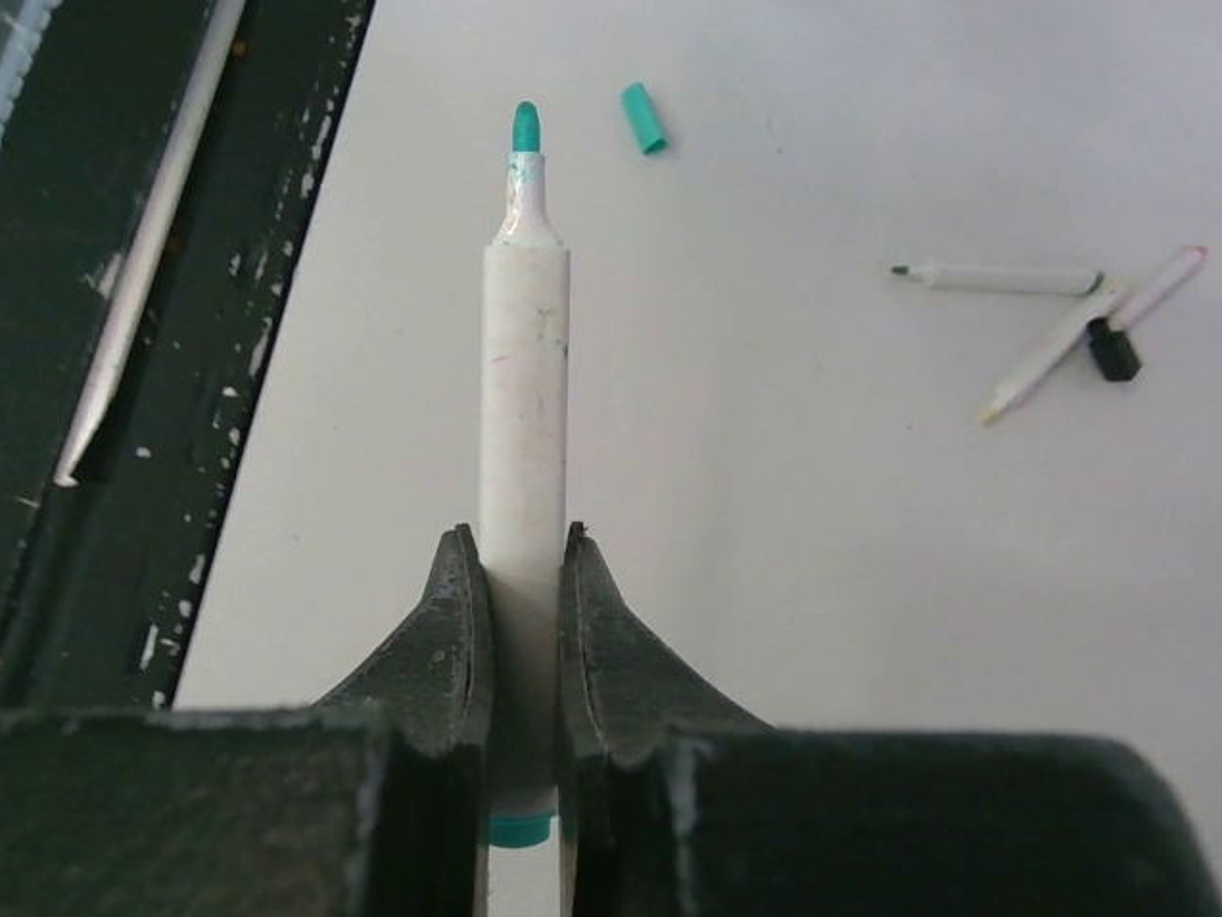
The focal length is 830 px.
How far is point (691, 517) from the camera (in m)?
0.346
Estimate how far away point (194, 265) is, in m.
0.327
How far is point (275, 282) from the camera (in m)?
0.331
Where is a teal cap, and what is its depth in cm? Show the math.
Location: (637, 104)
Opposite edges: (629, 85), (656, 151)
Apparent span = sqrt((656 - 629)^2 + (151 - 85)^2) = 71 px
Actual span ≈ 3.4 cm
Distance from the camera = focal length * actual span / apparent span = 830 * 3.4 / 71 = 39.7 cm
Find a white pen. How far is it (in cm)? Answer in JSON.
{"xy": [948, 277], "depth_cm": 38.7}
